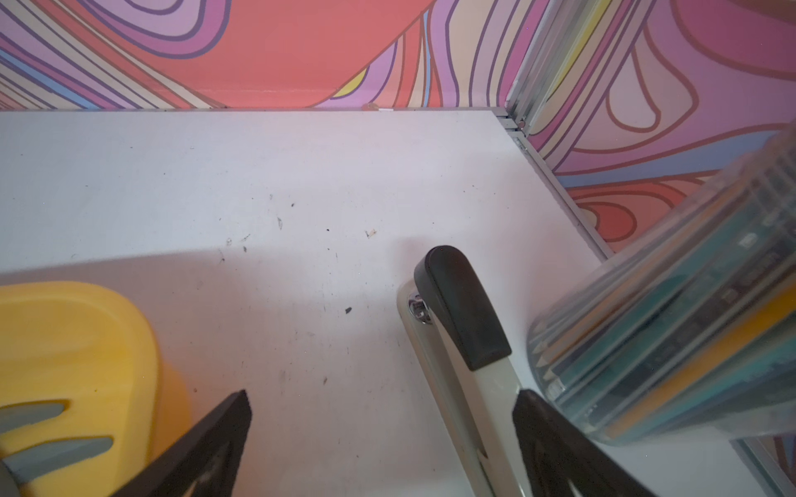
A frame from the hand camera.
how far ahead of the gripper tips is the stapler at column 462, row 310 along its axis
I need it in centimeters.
5.7 cm forward.
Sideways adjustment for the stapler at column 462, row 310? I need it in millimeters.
Roughly 40 mm to the right for the stapler at column 462, row 310.
